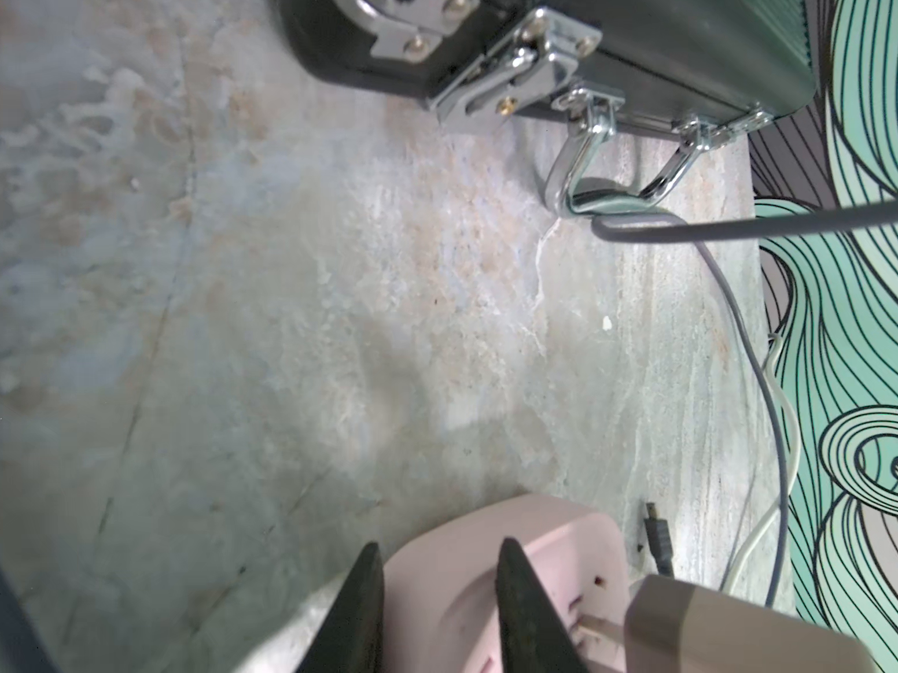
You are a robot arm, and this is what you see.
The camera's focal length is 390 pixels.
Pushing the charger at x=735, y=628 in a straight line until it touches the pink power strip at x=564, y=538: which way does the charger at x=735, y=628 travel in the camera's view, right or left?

left

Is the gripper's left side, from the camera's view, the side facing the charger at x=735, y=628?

no

